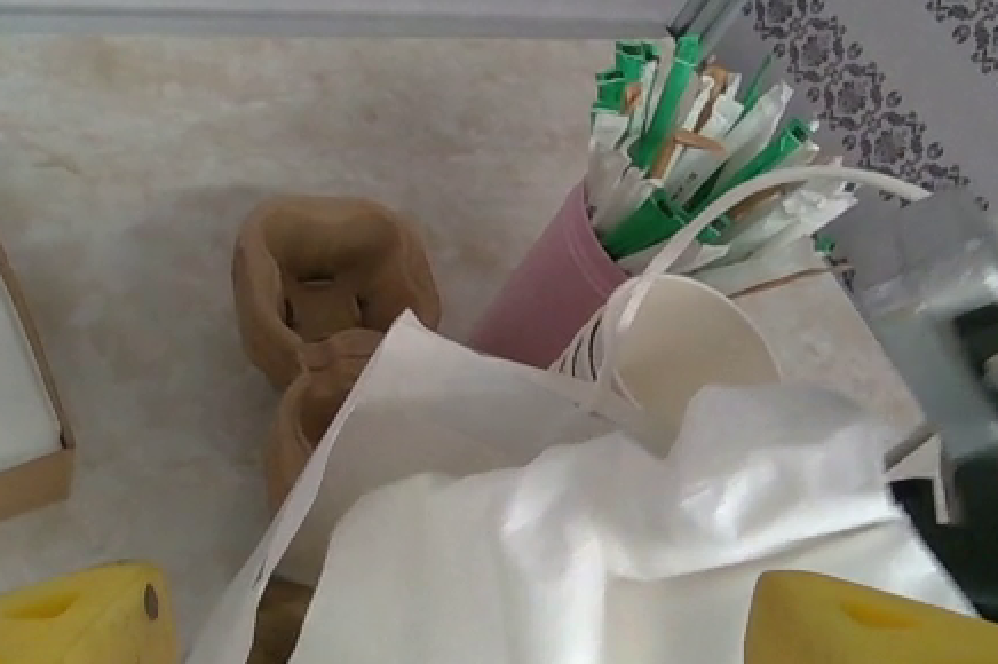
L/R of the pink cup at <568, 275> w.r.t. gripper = Right.
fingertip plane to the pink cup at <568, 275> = 14 inches.
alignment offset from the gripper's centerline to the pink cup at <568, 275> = Right: 2 inches, down: 5 inches.
